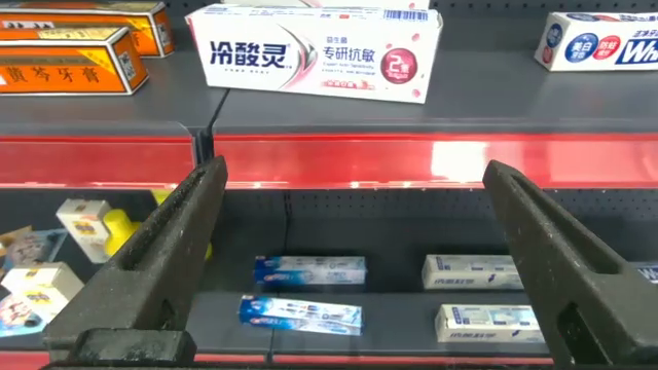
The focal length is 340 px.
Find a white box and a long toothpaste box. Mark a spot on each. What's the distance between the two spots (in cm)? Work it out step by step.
White box: pixel (80, 214), depth ≈ 54.8 cm
Long toothpaste box: pixel (469, 323), depth ≈ 52.5 cm
Offset in the image plane ≈ 65.2 cm
Depth offset = 54.8 - 52.5 = 2.3 cm
Distance = sqrt(offset in the image plane^2 + depth offset^2) = sqrt(65.2^2 + 2.3^2) = 65.2 cm
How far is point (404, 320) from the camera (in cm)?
58.8
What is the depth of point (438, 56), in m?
0.35
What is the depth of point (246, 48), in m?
0.27
